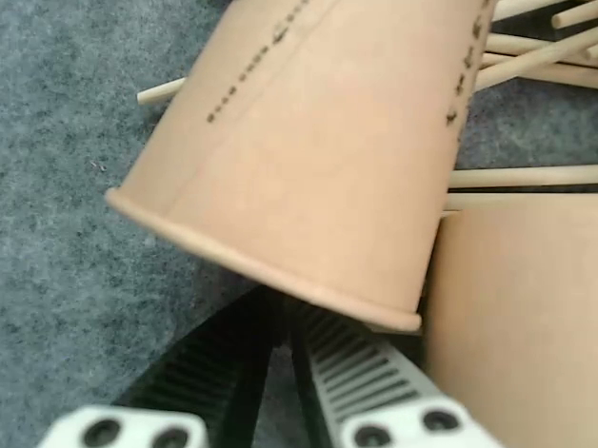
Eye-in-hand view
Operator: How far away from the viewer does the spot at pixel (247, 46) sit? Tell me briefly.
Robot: The distance from the camera to the spot at pixel (247, 46) is 3.0 inches.
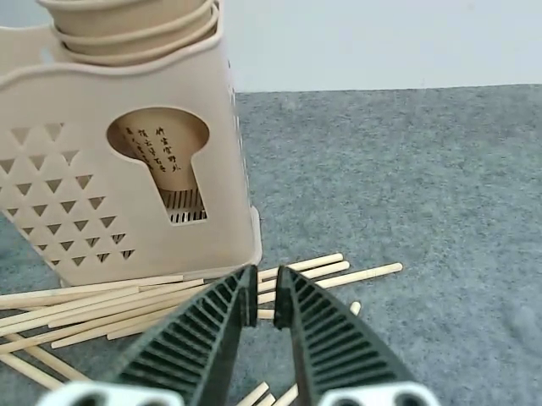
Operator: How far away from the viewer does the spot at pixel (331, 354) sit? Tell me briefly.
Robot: The distance from the camera to the spot at pixel (331, 354) is 3.5 inches.
